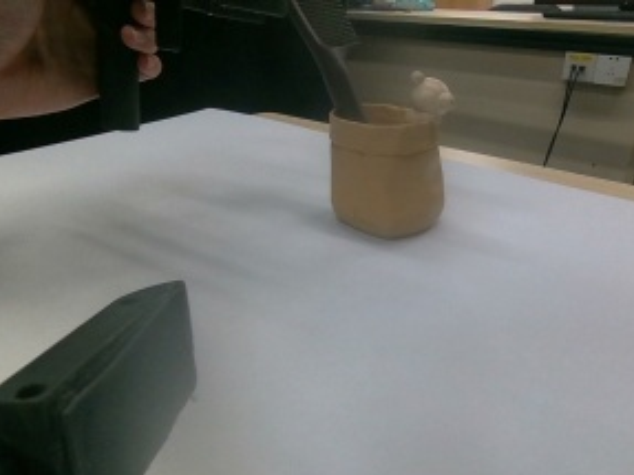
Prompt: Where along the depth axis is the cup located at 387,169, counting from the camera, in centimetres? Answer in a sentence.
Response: The cup located at 387,169 lies at roughly 31.4 centimeters from the camera.

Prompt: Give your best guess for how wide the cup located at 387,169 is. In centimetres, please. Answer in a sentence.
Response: To grasp the cup located at 387,169, the gripper must open about 7.5 centimeters.

